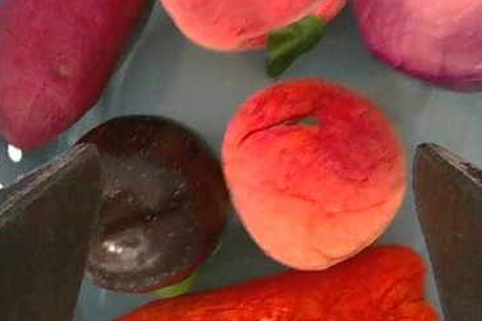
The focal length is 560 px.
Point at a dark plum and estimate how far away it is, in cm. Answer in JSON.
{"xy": [159, 198], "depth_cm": 18.9}
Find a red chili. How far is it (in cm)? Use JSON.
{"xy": [276, 309], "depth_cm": 19.8}
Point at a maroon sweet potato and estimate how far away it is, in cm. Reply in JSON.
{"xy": [66, 16], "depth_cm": 20.3}
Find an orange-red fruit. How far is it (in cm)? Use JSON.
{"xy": [313, 173], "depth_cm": 17.1}
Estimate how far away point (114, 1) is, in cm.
21.0
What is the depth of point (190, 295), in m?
0.216
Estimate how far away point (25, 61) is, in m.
0.202
